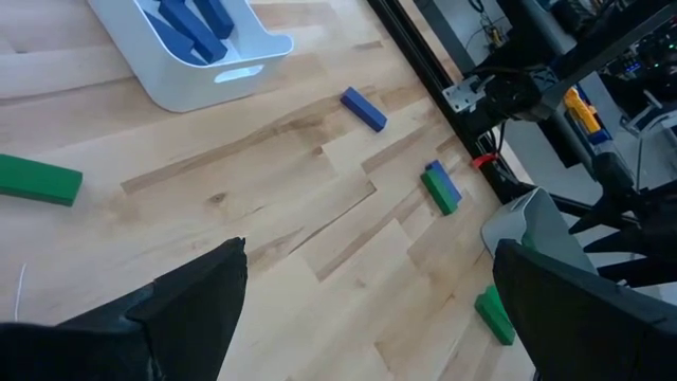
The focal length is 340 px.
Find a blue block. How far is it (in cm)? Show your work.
Location: (353, 100)
Endpoints: (344, 92), (383, 126)
Size in the image = √((383 − 344)² + (126 − 92)²) = 52 px
Physical size ≈ 7.5 cm
Distance = focal length × physical size / size in the image = 340 × 7.5 / 52 = 49.0 cm
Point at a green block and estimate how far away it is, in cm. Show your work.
Location: (34, 180)
Endpoints: (35, 199), (42, 163)
Size in the image = √((42 − 35)² + (199 − 163)²) = 37 px
Physical size ≈ 2.7 cm
Distance = focal length × physical size / size in the image = 340 × 2.7 / 37 = 24.8 cm
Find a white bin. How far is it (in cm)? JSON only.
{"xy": [184, 86], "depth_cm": 30.1}
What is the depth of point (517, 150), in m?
0.846
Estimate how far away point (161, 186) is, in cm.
30.2
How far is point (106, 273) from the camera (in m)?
0.255
